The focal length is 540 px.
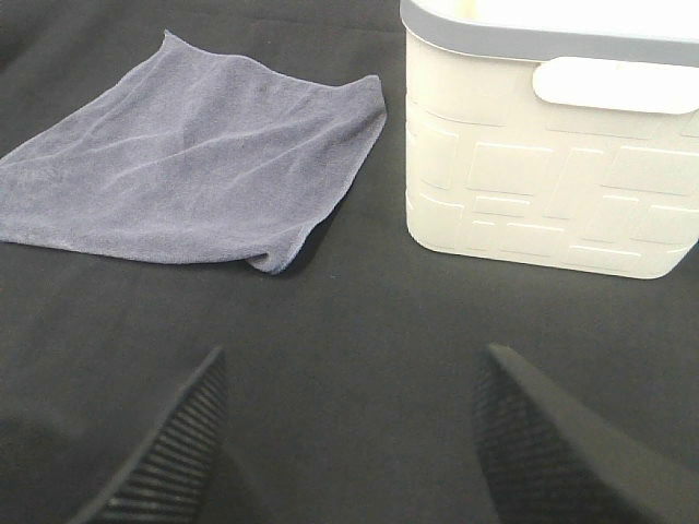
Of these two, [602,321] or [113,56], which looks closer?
[602,321]

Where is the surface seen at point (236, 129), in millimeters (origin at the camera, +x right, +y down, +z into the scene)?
(-114, -115, 553)

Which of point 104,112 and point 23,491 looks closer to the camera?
point 23,491

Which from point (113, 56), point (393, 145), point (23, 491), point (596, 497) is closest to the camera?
point (596, 497)

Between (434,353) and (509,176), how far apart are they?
136 mm

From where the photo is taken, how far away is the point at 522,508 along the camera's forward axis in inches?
3.80

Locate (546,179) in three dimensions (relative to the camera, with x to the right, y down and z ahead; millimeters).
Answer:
(127, -41, 354)

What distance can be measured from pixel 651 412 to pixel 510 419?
0.32m

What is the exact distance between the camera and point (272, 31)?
0.67 meters

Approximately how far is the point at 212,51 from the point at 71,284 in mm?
333

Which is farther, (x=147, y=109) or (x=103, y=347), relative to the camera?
(x=147, y=109)

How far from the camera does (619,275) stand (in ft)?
1.43

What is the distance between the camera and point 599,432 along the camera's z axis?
0.281 ft

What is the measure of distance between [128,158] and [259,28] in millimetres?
253

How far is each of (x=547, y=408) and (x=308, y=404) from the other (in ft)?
0.98

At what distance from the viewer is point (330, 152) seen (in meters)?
0.53

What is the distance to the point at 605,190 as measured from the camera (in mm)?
353

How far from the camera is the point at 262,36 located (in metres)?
0.66

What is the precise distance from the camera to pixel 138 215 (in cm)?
48.0

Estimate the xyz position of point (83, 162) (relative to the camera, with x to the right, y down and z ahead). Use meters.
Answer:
(-0.253, -0.077, 0.523)

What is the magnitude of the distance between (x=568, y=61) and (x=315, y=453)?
273 mm

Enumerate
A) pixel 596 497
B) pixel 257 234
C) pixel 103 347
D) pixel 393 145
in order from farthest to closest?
pixel 393 145 > pixel 257 234 > pixel 103 347 > pixel 596 497

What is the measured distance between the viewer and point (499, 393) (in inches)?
4.32
